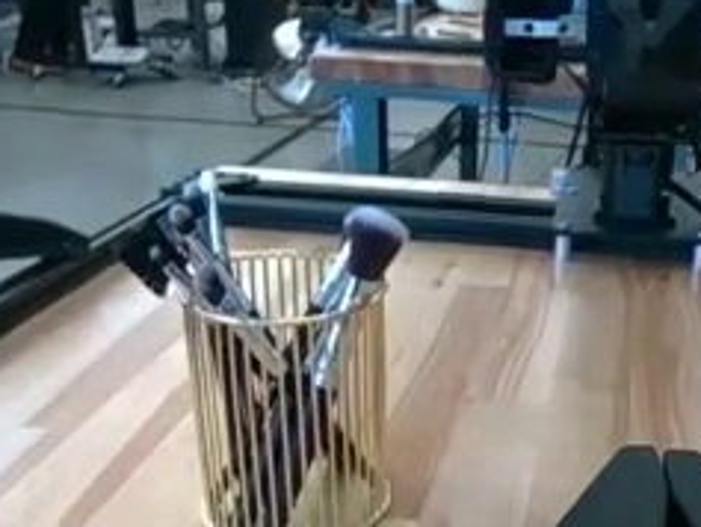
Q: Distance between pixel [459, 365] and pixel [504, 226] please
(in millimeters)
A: 225 mm
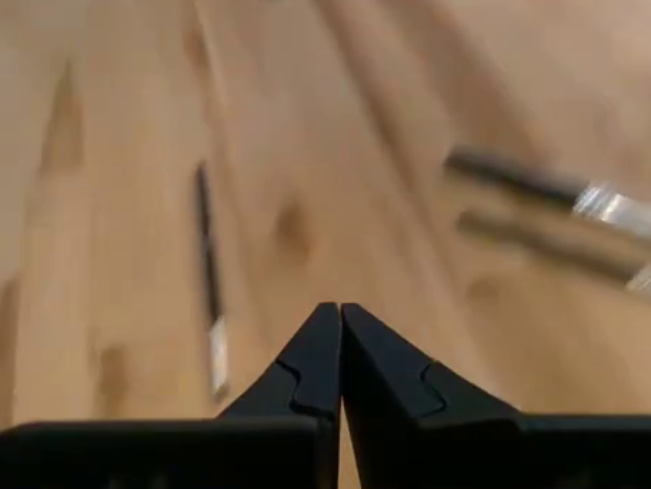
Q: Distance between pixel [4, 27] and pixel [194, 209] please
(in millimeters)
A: 272 mm
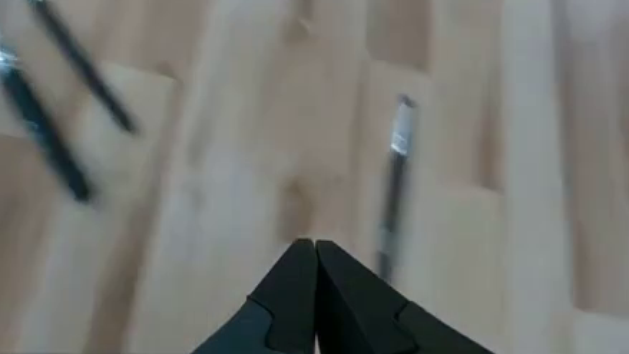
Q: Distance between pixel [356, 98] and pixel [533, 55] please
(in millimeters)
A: 130 mm
